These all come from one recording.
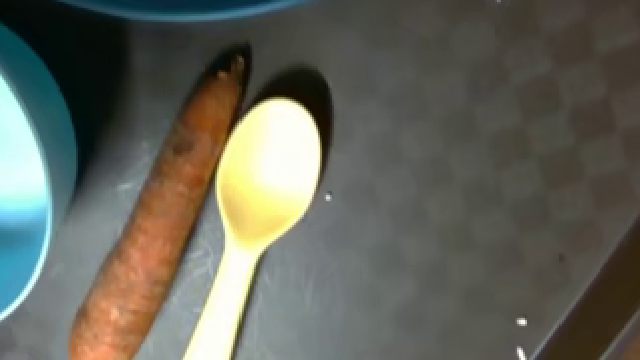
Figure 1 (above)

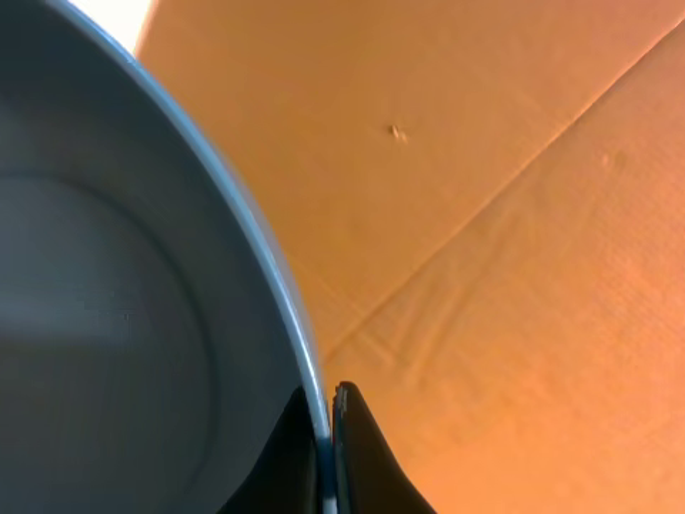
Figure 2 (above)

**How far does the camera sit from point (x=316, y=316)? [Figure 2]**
58.4 cm.

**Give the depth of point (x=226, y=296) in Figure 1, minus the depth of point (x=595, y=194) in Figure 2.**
-18.2 cm.

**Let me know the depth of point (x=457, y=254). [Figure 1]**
23.5 cm.

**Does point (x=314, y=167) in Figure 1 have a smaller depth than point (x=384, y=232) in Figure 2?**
Yep.

